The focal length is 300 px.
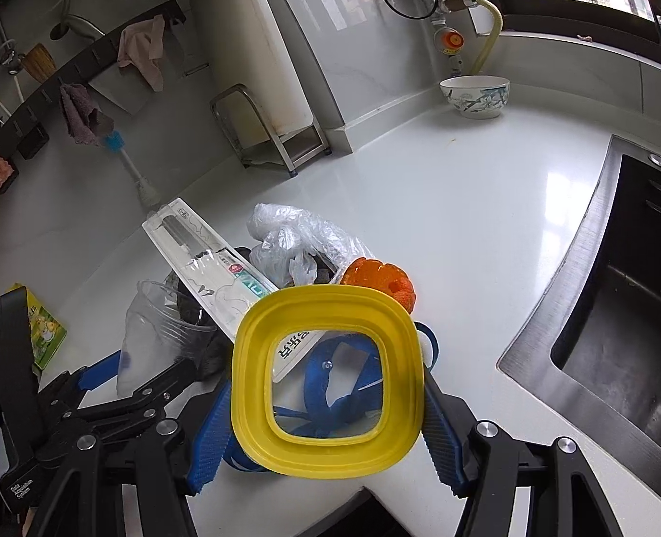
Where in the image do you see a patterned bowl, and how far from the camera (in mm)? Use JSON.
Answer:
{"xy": [473, 96], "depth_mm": 339}

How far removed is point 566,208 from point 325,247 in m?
0.216

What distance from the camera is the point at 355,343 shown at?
0.596 feet

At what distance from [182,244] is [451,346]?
0.787 ft

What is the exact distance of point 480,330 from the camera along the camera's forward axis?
0.515 ft

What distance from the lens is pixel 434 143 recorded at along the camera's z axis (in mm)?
356

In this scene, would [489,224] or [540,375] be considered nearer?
[540,375]

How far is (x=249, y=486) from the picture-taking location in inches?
5.24

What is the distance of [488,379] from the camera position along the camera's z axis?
0.440ft

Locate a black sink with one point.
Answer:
(612, 309)

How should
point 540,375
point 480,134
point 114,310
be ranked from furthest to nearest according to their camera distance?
point 114,310
point 480,134
point 540,375

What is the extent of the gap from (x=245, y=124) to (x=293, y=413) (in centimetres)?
46.5

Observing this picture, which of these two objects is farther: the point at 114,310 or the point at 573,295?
the point at 114,310

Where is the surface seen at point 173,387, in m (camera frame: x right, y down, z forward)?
(-0.096, 0.070, 0.150)

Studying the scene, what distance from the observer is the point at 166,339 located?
0.595ft

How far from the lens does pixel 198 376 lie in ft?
0.638

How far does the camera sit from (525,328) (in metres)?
0.145

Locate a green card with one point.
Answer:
(44, 333)

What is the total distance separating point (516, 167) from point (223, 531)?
40.5cm

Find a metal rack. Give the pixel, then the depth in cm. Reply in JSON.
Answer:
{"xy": [272, 137], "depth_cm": 38.3}

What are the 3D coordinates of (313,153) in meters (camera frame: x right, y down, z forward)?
(-0.026, -0.178, 0.431)

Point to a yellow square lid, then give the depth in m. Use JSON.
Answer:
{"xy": [253, 357], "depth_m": 0.108}
